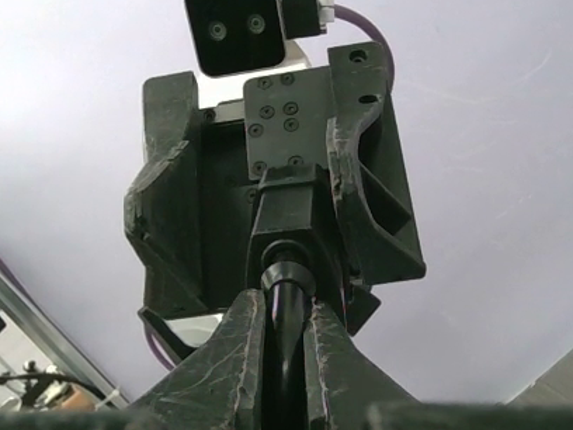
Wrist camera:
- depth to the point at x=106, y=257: 75.8 centimetres
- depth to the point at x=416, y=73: 78.4 centimetres
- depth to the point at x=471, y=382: 82.0 centimetres
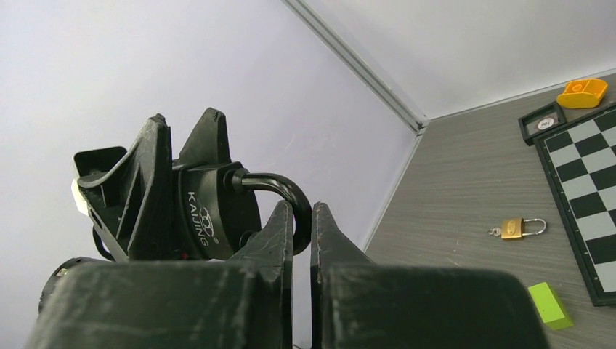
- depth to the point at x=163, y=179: 15.4 centimetres
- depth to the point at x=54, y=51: 57.9 centimetres
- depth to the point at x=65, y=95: 58.1 centimetres
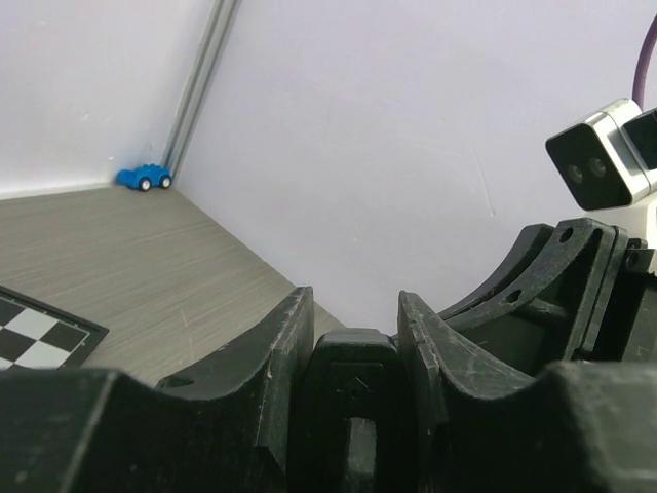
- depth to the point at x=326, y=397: 10.6 centimetres
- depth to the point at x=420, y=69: 68.4 centimetres
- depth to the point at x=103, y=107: 75.8 centimetres
